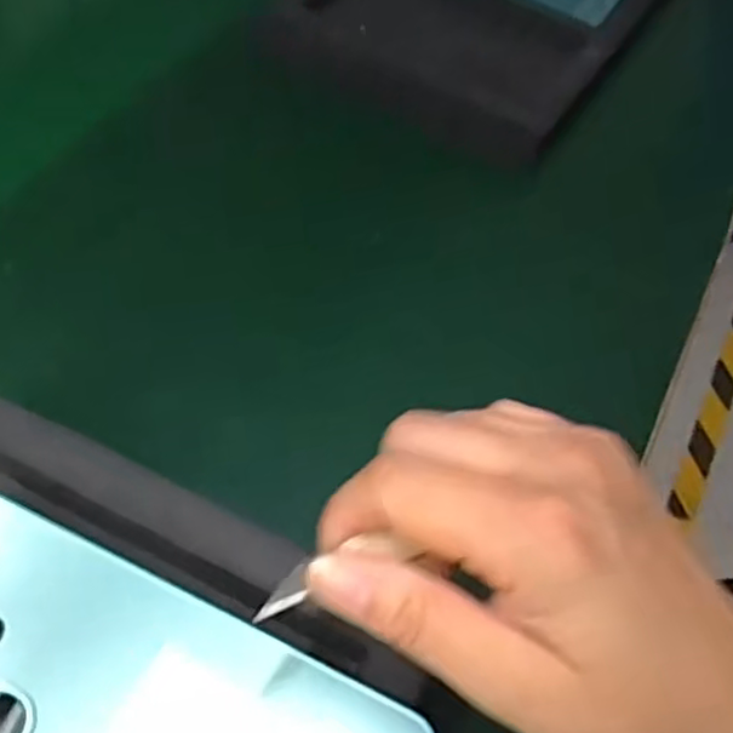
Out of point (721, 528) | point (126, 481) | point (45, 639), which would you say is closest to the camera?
point (45, 639)

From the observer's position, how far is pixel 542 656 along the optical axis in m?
0.183

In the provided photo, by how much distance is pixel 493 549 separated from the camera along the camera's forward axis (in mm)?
182

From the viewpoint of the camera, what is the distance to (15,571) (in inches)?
9.53

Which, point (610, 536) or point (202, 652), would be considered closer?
point (610, 536)

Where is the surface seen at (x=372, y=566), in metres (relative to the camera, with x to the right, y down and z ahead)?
(0.001, 0.049, 0.192)

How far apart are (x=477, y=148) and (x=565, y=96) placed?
6.6 cm

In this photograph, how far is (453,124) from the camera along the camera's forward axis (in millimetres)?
543

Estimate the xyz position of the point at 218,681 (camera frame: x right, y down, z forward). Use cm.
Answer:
(-4.5, 9.4, 23.2)

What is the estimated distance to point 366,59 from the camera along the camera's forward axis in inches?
22.26

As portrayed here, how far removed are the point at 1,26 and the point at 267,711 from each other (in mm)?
1766

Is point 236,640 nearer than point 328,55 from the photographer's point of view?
Yes

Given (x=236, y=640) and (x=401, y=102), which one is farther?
(x=401, y=102)

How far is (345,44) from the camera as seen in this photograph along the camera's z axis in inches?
22.44

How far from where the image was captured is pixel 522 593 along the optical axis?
18.1 cm

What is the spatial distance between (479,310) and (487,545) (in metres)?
0.352

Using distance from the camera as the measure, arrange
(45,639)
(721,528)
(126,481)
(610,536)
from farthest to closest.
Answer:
(721,528) > (126,481) > (45,639) > (610,536)

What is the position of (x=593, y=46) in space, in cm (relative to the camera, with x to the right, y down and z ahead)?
(15.3, -21.9, 57.3)

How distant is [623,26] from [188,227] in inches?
13.58

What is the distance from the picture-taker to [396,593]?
0.623 ft

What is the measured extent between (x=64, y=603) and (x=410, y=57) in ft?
1.464

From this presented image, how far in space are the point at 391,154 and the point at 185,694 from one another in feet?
1.350

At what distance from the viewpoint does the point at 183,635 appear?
23.7cm
